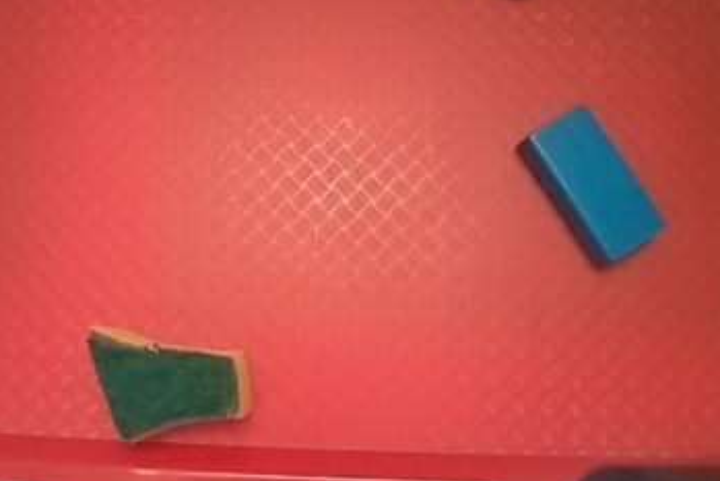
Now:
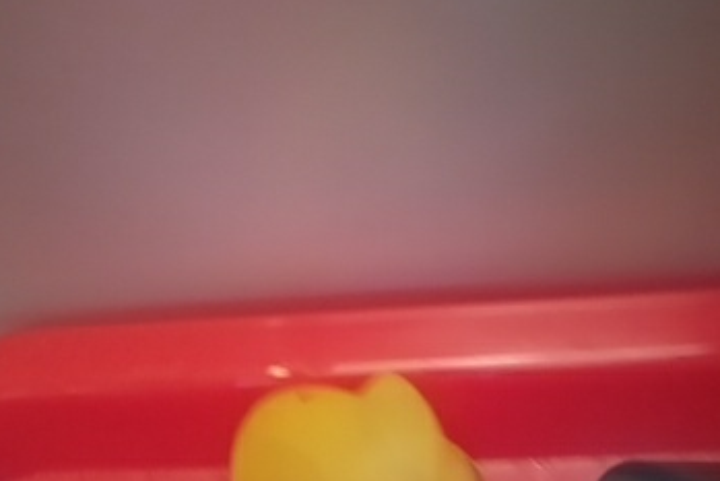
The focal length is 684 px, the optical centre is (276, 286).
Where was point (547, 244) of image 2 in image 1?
out of view
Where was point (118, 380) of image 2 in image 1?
out of view
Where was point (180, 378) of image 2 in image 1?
out of view
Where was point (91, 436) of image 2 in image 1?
out of view
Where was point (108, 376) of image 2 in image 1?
out of view
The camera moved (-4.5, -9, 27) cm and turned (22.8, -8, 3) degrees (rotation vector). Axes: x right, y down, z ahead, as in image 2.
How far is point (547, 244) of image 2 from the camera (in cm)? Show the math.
In image 1: out of view, so can't triangulate
Estimated depth ≈ 9.5 cm
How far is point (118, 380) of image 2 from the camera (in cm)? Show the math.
In image 1: out of view, so can't triangulate
Estimated depth ≈ 10.2 cm
